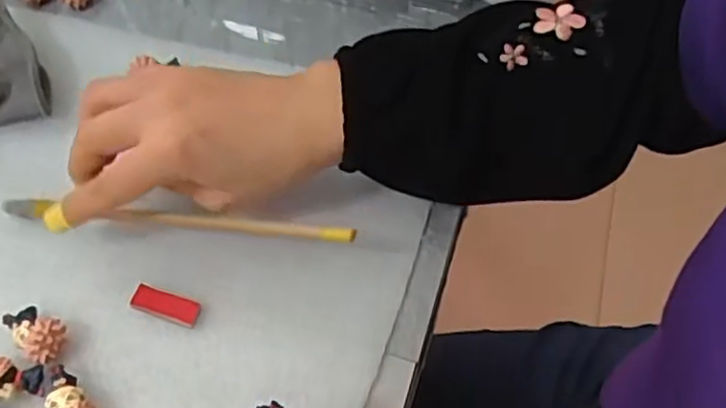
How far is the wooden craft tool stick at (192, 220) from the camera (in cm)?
34.6
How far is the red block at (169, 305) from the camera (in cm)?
34.4
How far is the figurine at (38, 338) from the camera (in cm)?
32.7
